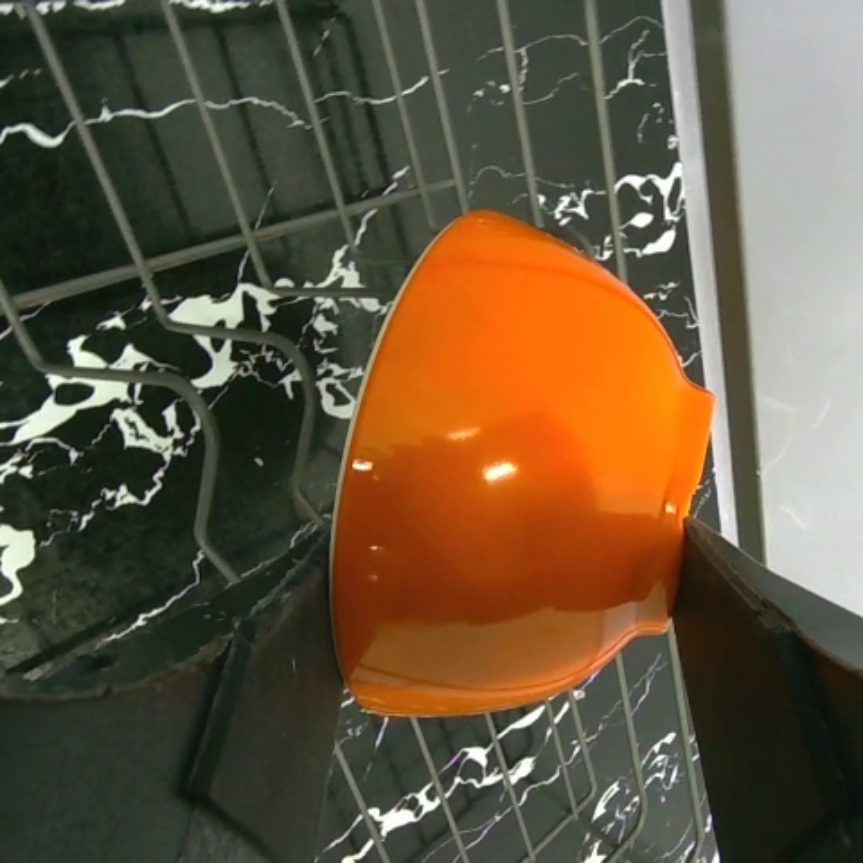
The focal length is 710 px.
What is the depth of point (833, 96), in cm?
28.9
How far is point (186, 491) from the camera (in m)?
0.22
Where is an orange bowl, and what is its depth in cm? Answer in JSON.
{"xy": [525, 448], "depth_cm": 11.1}
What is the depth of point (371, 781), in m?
0.29
